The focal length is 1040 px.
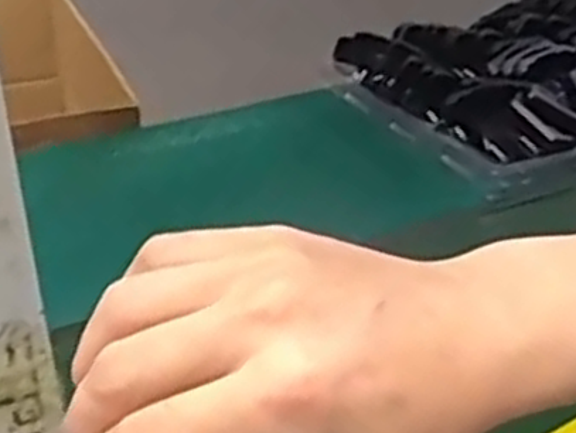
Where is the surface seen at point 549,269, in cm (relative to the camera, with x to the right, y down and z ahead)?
(8.6, 1.7, 33.9)

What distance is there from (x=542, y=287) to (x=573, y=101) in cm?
79.4

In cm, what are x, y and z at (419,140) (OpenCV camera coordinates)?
(14.0, -8.0, 110.8)

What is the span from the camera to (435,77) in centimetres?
112.0

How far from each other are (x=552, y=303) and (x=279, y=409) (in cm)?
10.0

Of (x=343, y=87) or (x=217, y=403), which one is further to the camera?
(x=343, y=87)

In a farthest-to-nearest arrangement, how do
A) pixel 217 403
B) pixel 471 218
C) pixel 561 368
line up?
pixel 471 218, pixel 561 368, pixel 217 403

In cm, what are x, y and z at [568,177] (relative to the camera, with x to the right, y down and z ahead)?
(28.1, -3.9, 104.2)

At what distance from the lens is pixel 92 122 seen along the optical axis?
1.215 metres

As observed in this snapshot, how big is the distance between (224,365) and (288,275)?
0.032 metres

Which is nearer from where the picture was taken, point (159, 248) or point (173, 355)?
point (173, 355)

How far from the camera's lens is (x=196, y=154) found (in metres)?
1.152

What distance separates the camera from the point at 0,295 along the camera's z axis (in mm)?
412

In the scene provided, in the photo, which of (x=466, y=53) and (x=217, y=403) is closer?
(x=217, y=403)

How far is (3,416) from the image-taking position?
44.1 cm

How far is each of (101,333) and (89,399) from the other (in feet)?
0.066

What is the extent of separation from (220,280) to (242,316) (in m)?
0.015

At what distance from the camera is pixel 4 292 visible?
412 millimetres

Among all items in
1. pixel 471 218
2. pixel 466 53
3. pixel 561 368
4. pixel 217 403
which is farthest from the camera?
pixel 466 53

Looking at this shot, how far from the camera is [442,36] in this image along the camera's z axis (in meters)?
1.241

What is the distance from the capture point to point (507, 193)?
1.020 meters

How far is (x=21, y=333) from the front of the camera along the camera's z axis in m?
0.424

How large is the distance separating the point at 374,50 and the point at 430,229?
0.302m
